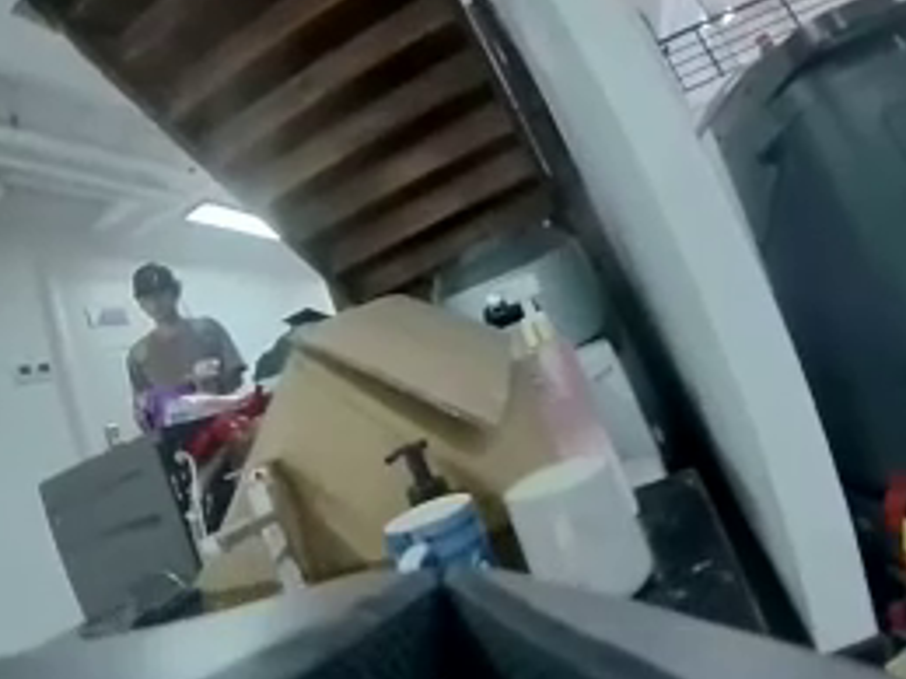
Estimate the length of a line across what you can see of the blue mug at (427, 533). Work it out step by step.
True size: about 7.7 cm
Edges: (384, 537), (485, 528)
Size in pixels = sqrt((485 - 384)^2 + (537 - 528)^2) = 101 px
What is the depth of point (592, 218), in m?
2.390
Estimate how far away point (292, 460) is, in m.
0.660
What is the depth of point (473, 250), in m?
1.667
